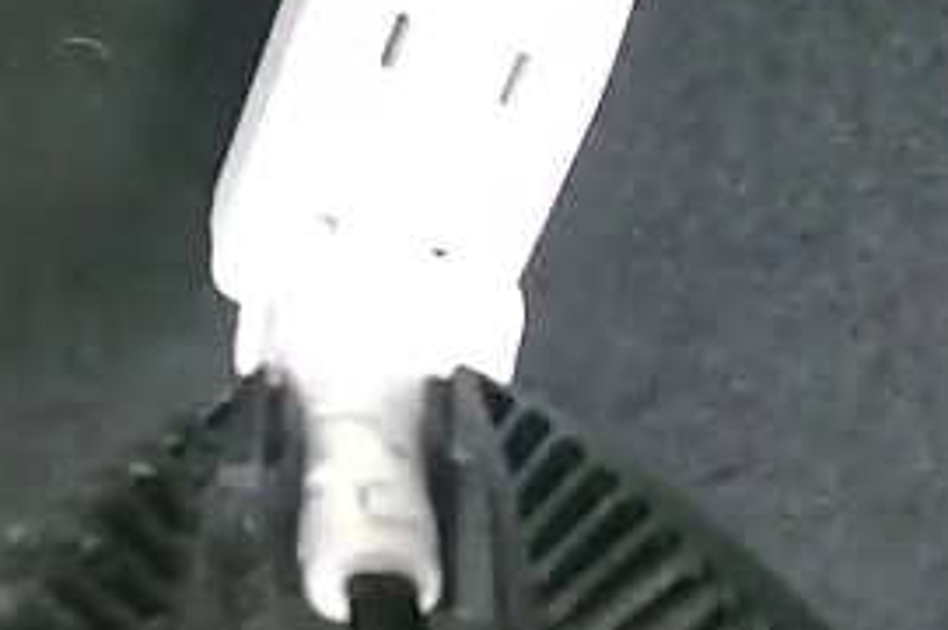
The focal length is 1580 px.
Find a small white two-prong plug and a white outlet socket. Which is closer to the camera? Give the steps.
Small white two-prong plug: at (369, 488), depth: about 12.5 cm
White outlet socket: at (432, 61), depth: about 14.6 cm
Comparison: 12.5 < 14.6
Closer: small white two-prong plug
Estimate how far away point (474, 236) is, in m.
0.15
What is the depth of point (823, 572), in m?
0.20
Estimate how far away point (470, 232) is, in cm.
15.1
